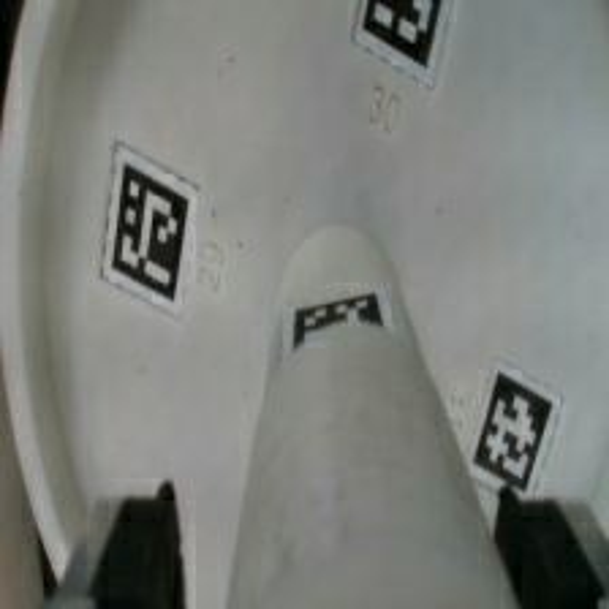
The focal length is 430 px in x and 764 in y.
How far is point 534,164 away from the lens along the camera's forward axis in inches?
5.14

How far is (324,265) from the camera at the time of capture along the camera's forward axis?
4.87 inches

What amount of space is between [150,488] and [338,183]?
88 mm

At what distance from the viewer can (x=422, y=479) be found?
0.054 meters

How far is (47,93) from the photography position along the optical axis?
0.122 m

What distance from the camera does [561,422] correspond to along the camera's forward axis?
5.68 inches

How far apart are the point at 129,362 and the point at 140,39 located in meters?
0.058

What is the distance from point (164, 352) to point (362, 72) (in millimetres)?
81

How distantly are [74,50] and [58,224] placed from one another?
31 mm

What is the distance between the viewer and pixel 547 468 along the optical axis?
0.147m

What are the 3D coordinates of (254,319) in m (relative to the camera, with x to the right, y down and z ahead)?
(-0.018, 0.004, 0.140)

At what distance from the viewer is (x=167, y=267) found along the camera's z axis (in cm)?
13.7

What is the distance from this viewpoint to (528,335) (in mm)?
139

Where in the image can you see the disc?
(259, 110)

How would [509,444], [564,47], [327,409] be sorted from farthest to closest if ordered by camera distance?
[509,444], [564,47], [327,409]

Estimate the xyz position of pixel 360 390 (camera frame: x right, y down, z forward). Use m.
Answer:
(0.008, 0.008, 0.066)

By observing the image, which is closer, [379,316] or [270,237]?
[379,316]

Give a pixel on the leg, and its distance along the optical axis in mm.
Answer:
[349,409], 63 mm
